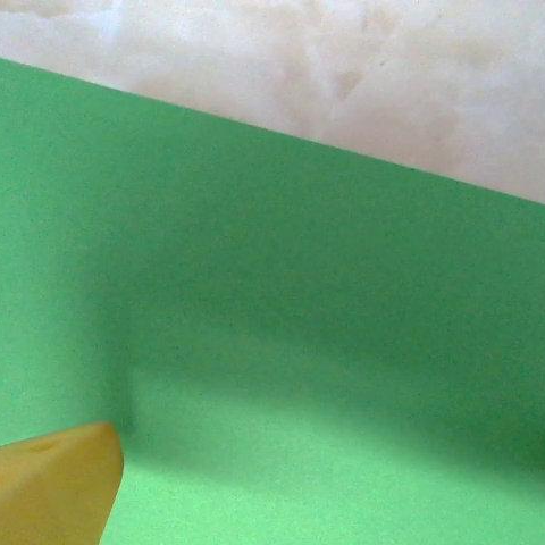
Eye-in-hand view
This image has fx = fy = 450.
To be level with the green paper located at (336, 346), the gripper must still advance 0.01 metres.
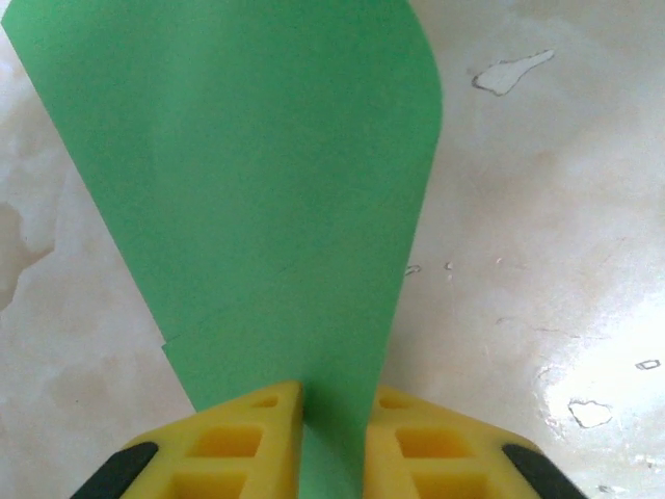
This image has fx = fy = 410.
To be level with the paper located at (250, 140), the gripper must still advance 0.04 metres.
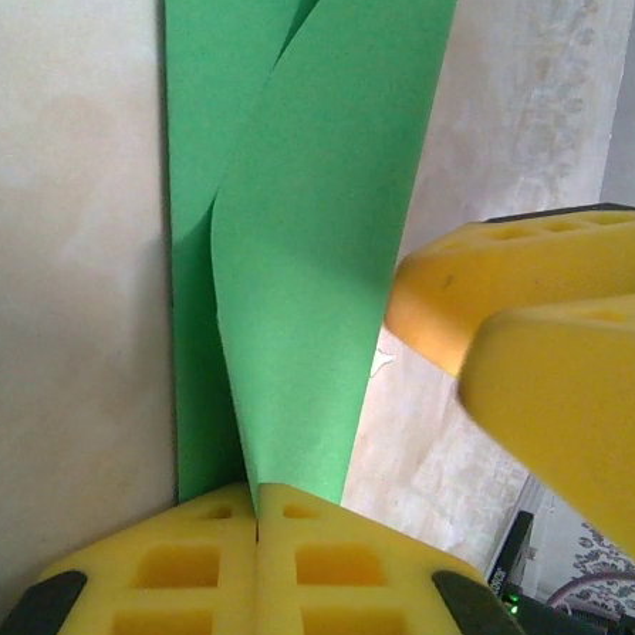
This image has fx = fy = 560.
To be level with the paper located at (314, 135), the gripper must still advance 0.02 metres.
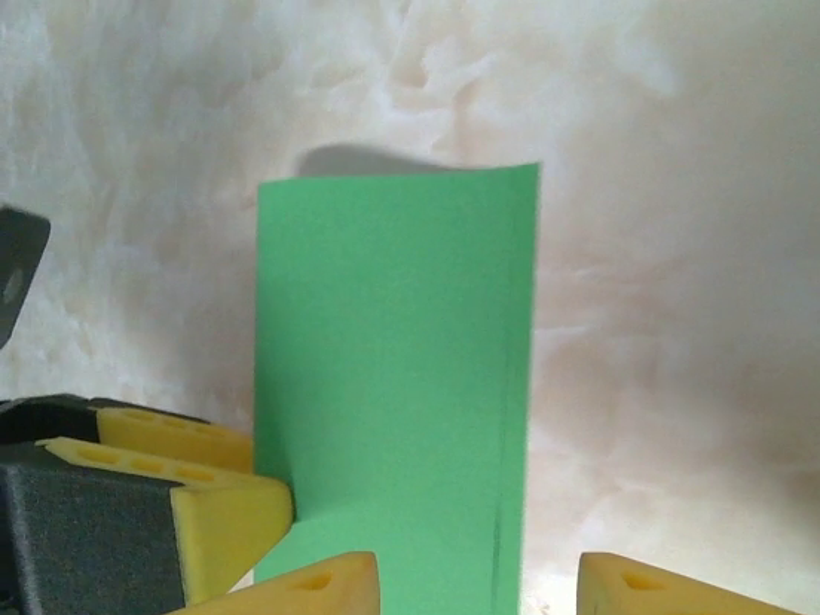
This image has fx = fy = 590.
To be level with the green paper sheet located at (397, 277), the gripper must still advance 0.08 metres.
